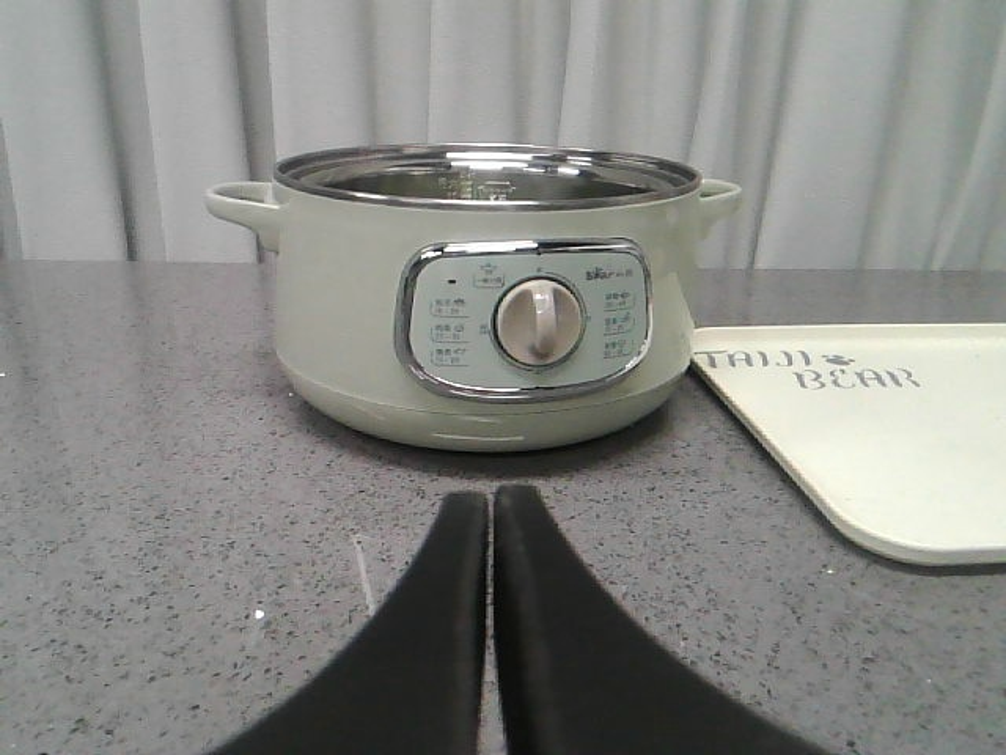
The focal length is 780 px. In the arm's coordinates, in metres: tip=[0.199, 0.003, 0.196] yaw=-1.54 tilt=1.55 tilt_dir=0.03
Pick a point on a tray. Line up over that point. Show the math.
Tray: at (895, 442)
Going straight down, the gripper lands: below the picture
Gap right in the picture ≈ 0.224 m
Gap up in the picture ≈ 0.259 m
Picture right, in the arm's axes = (cos(yaw), sin(yaw)) = (cos(-1.54), sin(-1.54)) = (0.031, -1.000)
Picture up, in the arm's axes = (-sin(yaw), cos(yaw)) = (1.000, 0.031)
Move = gap right × picture right + gap up × picture up = 0.224 × (0.031, -1.000) + 0.259 × (1.000, 0.031) = (0.266, -0.216) m
New position = tip + move = (0.199, 0.003) + (0.266, -0.216) = (0.465, -0.213) m
Length of the move = √(0.266² + (-0.216)²) = 0.343 m
Lined up before moving (within 0.02 m)? 0.343 ≥ 0.02, so no
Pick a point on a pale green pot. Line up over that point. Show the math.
Pale green pot: at (338, 338)
Going straight down, the gripper lands: below the picture
Gap right in the picture ≈ -0.064 m
Gap up in the picture ≈ 0.248 m
Picture right, in the arm's axes = (cos(yaw), sin(yaw)) = (cos(-1.54), sin(-1.54)) = (0.031, -1.000)
Picture up, in the arm's axes = (-sin(yaw), cos(yaw)) = (1.000, 0.031)
Move = gap right × picture right + gap up × picture up = -0.064 × (0.031, -1.000) + 0.248 × (1.000, 0.031) = (0.246, 0.072) m
New position = tip + move = (0.199, 0.003) + (0.246, 0.072) = (0.445, 0.075) m
Length of the move = √(0.246² + 0.072²) = 0.256 m
Lined up before moving (within 0.02 m)? 0.256 ≥ 0.02, so no
